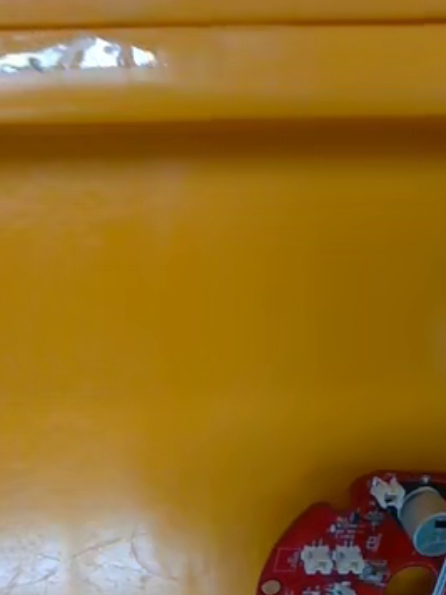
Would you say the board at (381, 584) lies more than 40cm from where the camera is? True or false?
False.
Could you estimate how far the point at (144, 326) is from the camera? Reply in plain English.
Around 19.8cm.
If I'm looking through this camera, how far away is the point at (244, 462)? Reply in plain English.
21.0cm from the camera.
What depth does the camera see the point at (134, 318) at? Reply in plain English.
It's roughly 19.7cm from the lens.
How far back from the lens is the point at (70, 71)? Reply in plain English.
It's 11.9cm away.
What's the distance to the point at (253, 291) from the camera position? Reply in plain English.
About 19.4cm.
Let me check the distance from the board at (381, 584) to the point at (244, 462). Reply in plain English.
6.1cm
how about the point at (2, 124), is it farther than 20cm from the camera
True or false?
False.
